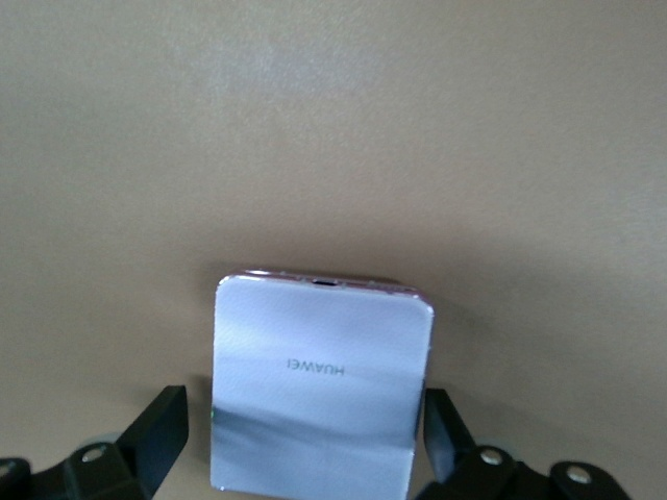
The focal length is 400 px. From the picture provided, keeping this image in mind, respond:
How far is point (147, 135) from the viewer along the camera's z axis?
0.144m

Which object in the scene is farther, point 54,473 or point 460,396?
point 460,396

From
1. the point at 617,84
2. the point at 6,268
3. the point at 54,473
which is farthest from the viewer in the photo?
the point at 6,268

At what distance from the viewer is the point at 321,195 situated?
14.5cm

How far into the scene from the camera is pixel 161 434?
127mm

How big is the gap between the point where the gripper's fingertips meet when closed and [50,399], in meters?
0.106

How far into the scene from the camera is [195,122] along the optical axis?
0.142m

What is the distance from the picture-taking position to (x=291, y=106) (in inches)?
5.52

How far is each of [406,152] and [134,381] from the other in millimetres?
138

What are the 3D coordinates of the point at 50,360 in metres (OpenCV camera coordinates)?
(-0.115, 0.044, 0.161)

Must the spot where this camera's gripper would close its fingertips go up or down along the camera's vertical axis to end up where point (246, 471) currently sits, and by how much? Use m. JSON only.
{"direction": "down", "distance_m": 0.020}

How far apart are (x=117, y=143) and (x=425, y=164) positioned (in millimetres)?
111

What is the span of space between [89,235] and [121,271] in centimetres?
1.8

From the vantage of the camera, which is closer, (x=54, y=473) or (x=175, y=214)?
(x=54, y=473)

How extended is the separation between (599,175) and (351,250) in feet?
0.298

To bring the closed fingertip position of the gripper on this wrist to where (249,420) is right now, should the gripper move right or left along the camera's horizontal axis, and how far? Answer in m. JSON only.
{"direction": "left", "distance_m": 0.020}

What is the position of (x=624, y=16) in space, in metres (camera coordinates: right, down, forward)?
(0.094, -0.077, 0.131)

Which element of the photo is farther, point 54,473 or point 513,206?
point 513,206

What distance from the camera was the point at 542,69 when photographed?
0.135m

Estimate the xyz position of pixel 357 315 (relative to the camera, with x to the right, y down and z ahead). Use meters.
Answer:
(0.007, 0.021, 0.132)

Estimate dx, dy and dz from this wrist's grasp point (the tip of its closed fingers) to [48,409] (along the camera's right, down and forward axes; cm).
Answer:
(-10.8, 0.6, 0.1)

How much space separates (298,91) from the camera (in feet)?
0.457

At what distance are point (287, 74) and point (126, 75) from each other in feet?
0.187

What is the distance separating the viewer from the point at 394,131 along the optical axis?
0.140 meters

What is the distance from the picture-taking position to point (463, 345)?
0.153 metres

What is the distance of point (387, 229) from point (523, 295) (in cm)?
5.6

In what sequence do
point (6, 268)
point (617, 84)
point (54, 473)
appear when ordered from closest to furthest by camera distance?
point (54, 473)
point (617, 84)
point (6, 268)
